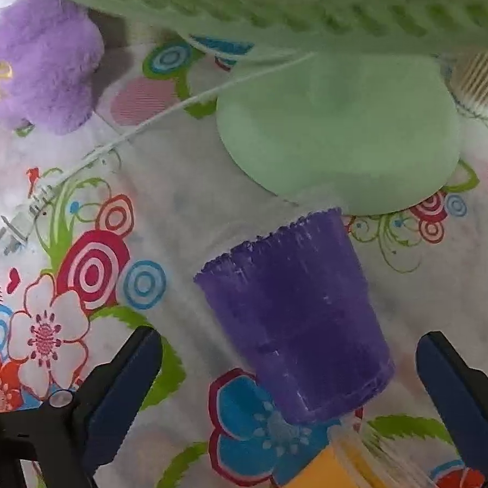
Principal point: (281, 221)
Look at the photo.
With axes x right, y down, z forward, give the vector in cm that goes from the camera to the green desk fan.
4.0, -7.2, 19.5
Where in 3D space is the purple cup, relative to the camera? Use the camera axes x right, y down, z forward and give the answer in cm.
0.1, 2.0, 11.1
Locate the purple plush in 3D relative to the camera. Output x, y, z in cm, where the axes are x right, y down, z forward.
-17.1, -13.1, 14.9
